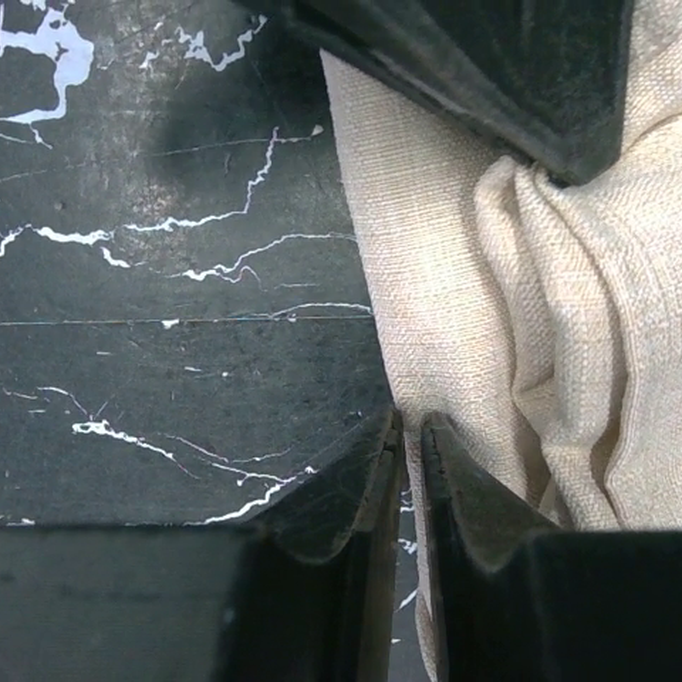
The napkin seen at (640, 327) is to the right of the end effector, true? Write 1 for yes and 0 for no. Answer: 1
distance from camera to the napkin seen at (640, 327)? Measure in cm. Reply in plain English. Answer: Relative to the camera, the napkin seen at (640, 327) sits at a depth of 11.3 cm.
